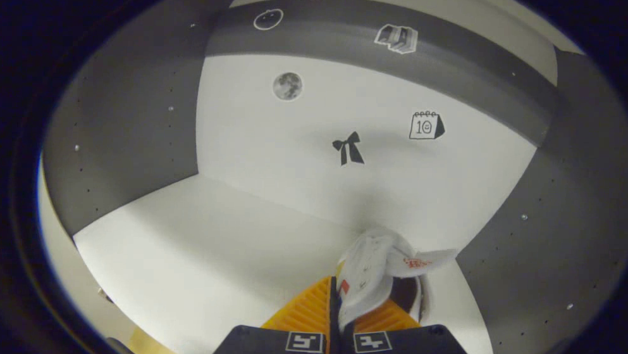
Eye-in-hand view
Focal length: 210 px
Seen from the camera, of the spot at pixel (345, 136) and the spot at pixel (382, 64) the further one is the spot at pixel (345, 136).
The depth of the spot at pixel (403, 90) is nineteen centimetres.
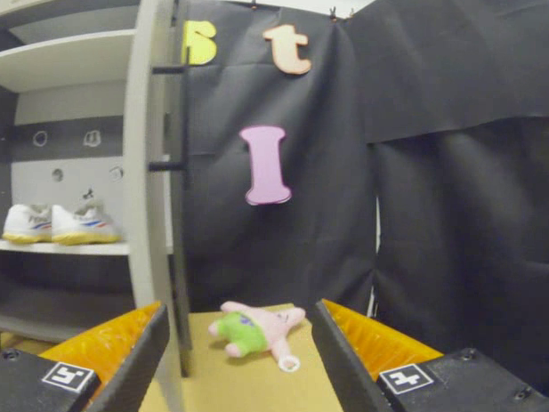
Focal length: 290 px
Seen from the camera, of the spot at pixel (62, 88) and the spot at pixel (17, 238) the further one is the spot at pixel (62, 88).
The depth of the spot at pixel (205, 101) is ninety-one centimetres.
